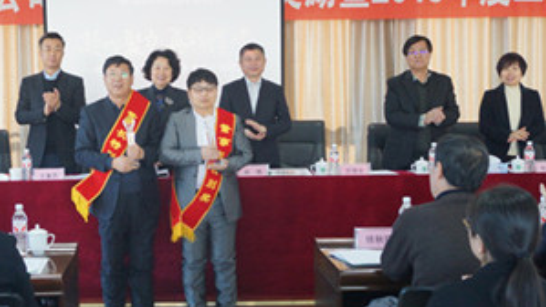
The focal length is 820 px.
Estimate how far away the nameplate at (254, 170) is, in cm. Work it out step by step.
Edge pixels: (239, 171), (270, 170)
Real span ≈ 22.9 cm
Apparent span = √((270 − 239)² + (171 − 170)²) = 31 px
Distance = focal length × real span ÷ apparent span = 820 × 22.9 ÷ 31 = 605.7 cm
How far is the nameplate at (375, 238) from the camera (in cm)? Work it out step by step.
Edge pixels: (353, 236), (390, 236)
Real span ≈ 17.5 cm
Apparent span = 390 − 353 = 37 px
Distance = focal length × real span ÷ apparent span = 820 × 17.5 ÷ 37 = 387.8 cm
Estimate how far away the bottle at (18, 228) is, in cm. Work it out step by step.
Edge pixels: (20, 203), (20, 254)
Real span ≈ 24.0 cm
Apparent span = 254 − 203 = 51 px
Distance = focal length × real span ÷ apparent span = 820 × 24.0 ÷ 51 = 385.9 cm
